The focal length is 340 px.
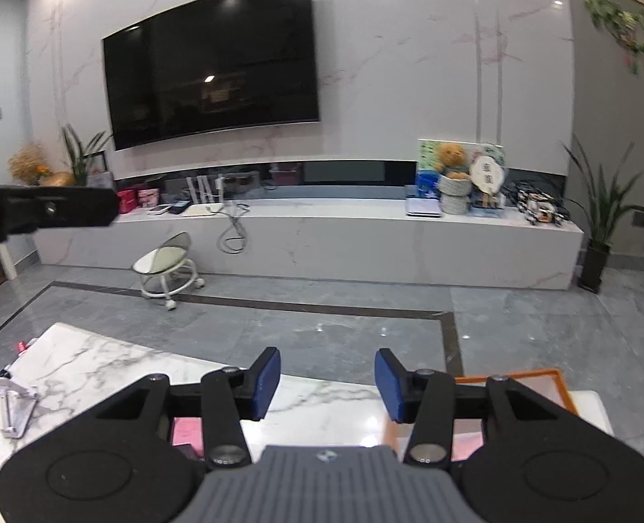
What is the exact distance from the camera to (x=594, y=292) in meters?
1.258

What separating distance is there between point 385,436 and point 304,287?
1.128 metres

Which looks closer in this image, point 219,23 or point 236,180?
point 219,23

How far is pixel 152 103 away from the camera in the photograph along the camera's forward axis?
145.6cm

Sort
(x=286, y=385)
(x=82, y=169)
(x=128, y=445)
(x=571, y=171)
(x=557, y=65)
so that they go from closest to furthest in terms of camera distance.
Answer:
(x=128, y=445) < (x=286, y=385) < (x=557, y=65) < (x=571, y=171) < (x=82, y=169)

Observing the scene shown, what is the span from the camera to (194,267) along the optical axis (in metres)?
1.537

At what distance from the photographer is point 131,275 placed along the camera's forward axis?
5.662ft

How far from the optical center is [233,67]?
51.71 inches

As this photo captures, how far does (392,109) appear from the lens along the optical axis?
137.9cm

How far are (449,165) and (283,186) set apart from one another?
31.39 inches

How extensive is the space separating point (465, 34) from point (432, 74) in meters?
0.253

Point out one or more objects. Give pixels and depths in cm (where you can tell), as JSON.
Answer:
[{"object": "container", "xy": [558, 380], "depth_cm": 31.1}, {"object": "white folding stand", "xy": [13, 407]}]

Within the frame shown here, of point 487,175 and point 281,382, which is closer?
point 281,382

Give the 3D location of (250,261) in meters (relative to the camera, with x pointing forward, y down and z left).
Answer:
(1.576, -0.003, 0.334)

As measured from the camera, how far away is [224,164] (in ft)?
5.442

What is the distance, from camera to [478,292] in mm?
1365

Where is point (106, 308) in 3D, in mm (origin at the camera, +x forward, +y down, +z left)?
(1440, 223, 1068)

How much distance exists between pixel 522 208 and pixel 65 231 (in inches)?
104.28
